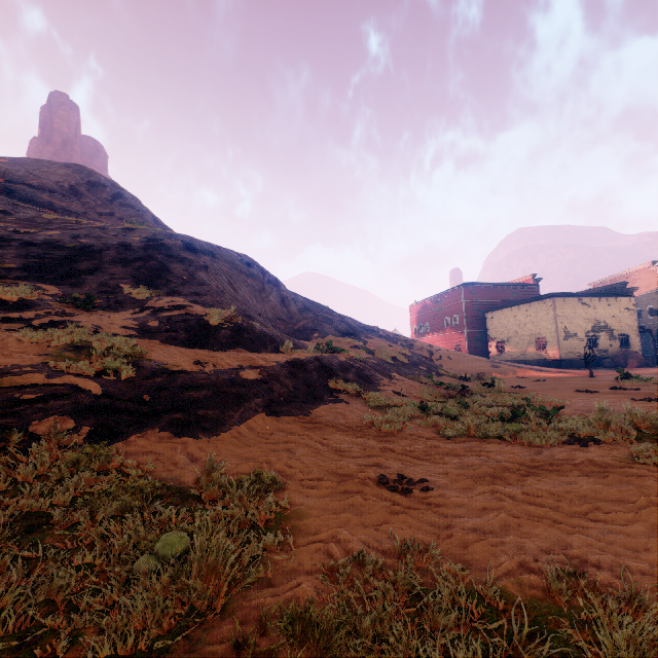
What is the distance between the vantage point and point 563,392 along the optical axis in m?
12.5

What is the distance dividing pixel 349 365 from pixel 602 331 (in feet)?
114

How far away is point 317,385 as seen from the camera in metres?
8.97

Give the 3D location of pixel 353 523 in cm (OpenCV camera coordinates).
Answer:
(22, 175, 295)

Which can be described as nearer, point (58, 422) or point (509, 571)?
point (509, 571)

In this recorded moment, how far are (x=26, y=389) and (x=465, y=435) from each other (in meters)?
7.17

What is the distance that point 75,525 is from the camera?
2.83m

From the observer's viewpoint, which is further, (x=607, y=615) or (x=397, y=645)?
(x=607, y=615)

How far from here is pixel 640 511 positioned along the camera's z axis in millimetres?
3045

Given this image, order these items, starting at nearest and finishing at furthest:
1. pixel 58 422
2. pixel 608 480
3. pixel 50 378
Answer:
pixel 608 480 → pixel 58 422 → pixel 50 378

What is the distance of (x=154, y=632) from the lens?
173cm

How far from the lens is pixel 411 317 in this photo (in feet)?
191

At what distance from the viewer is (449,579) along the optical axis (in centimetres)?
210

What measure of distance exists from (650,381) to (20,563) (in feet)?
64.7

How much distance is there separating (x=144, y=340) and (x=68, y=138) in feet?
291

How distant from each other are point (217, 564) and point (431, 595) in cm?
138

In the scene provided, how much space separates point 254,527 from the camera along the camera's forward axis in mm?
2898

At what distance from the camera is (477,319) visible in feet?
143

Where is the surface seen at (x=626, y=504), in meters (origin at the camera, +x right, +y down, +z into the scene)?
(2.91, 1.71, 3.21)

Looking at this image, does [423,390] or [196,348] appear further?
[423,390]

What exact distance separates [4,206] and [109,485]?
853 inches

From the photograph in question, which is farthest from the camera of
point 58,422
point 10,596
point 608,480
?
point 58,422

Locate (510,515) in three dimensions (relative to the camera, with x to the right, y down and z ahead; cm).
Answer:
(169, 174, 307)
